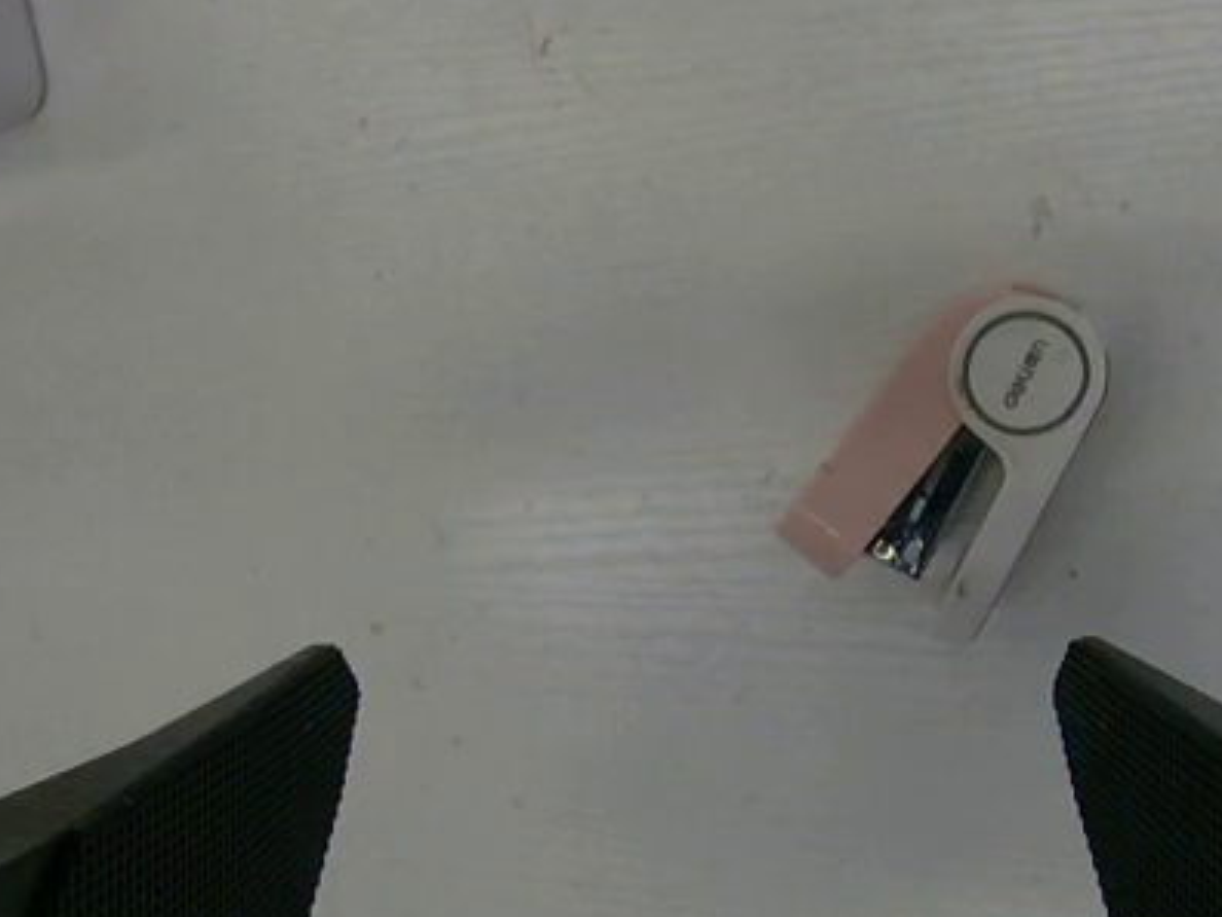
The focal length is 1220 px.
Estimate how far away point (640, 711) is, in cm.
26.7
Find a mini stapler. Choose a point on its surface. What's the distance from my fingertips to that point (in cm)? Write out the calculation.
Where the fingertips would meet: pixel (704, 653), depth ≈ 14.9 cm
Mini stapler: pixel (1004, 381), depth ≈ 20.4 cm
Ahead = object depth − fingertip depth = 20.4 − 14.9 = 5.5 cm
Right of the fingertips ≈ 5.0 cm
Down from the fingertips ≈ -3.9 cm
Distance = √(ahead² + right² + down²) = √(5.5² + 5.0² + (-3.9)²) = 8.4 cm
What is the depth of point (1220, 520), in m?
0.224
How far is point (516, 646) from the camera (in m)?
0.272
